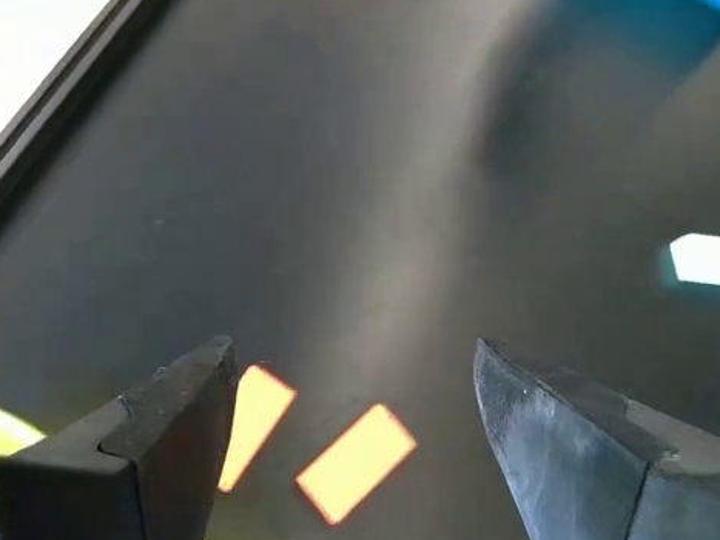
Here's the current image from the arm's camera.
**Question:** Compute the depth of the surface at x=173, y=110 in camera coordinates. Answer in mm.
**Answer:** The surface at x=173, y=110 sits about 336 mm away.

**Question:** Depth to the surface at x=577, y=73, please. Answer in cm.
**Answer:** Around 42.2 cm.

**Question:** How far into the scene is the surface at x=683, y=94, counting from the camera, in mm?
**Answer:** Roughly 435 mm from the viewpoint.

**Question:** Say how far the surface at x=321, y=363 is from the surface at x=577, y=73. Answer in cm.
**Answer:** roughly 31.9 cm

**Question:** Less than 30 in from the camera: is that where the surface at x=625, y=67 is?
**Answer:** yes

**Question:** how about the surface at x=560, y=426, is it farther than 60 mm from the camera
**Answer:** yes

